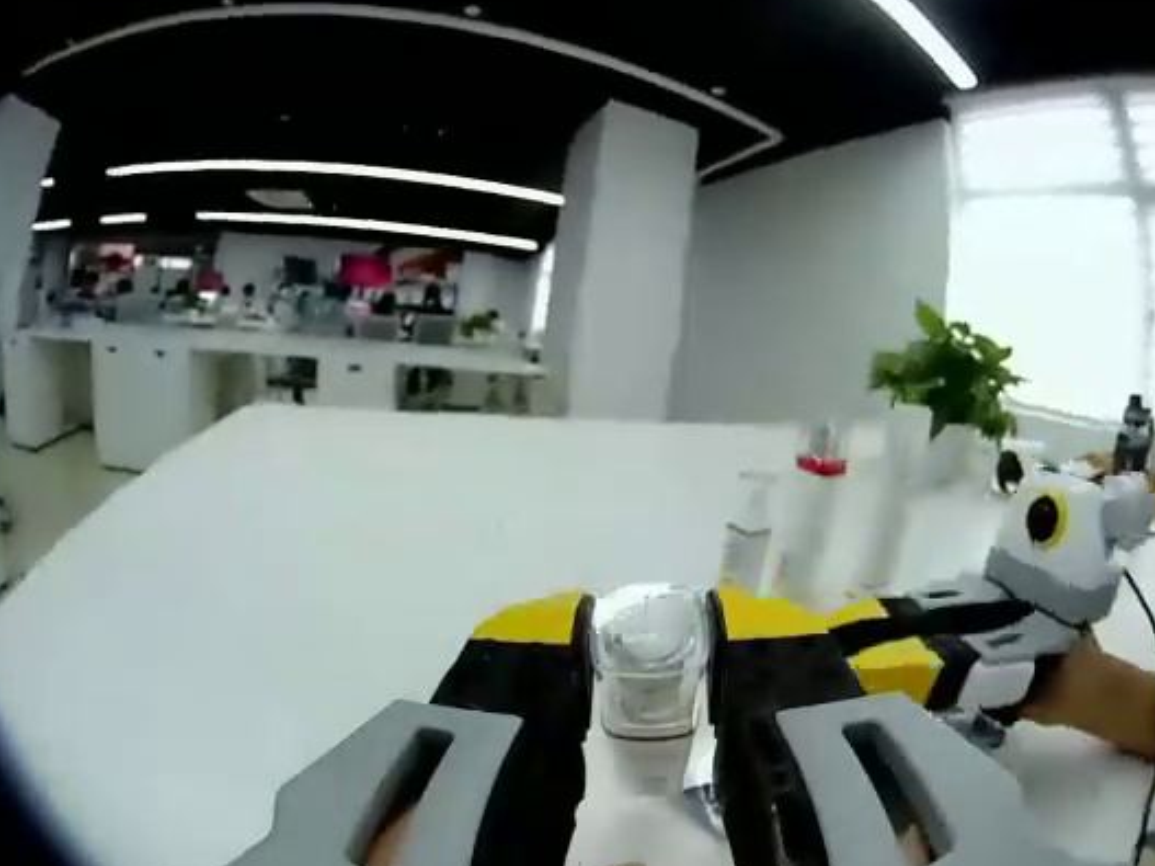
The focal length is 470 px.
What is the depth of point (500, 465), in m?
0.666
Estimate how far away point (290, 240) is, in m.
3.834
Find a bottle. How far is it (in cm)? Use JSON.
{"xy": [748, 529], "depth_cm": 32.2}
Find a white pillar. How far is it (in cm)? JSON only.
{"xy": [630, 167], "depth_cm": 278.8}
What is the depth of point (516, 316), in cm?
478.5
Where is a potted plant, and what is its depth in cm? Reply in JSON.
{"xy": [952, 373], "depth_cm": 78.9}
